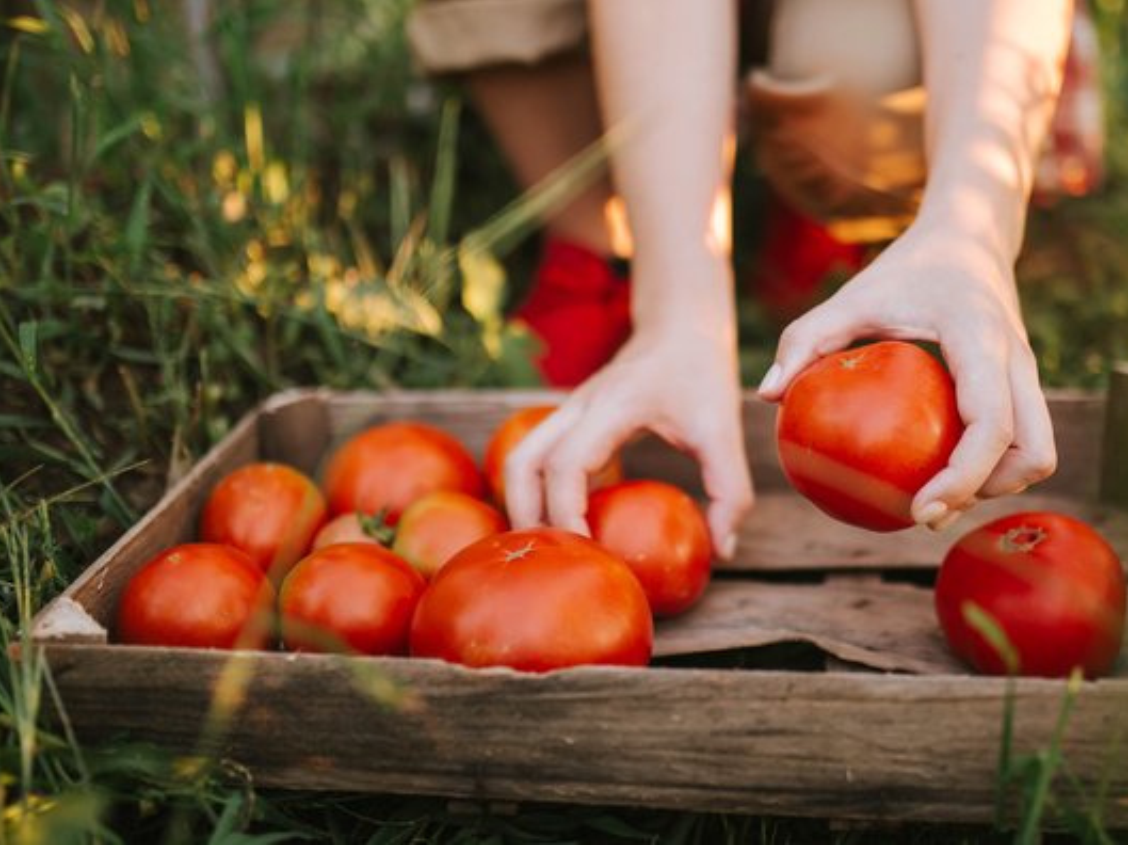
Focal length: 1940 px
<question>To pick up the red shoe at (576, 312), how wide is it across? No need to be exact.</question>
<answer>3 in</answer>
<question>Depth to the red shoe at (576, 312), please. No need to be exact.</question>
<answer>45 in</answer>
<question>Report the longest visible dimension of the red tomato at (534, 604). No need to be exact.</question>
<answer>4 in</answer>
<question>Give me the depth of the red tomato at (534, 604). No need to be exact.</question>
<answer>30 in</answer>
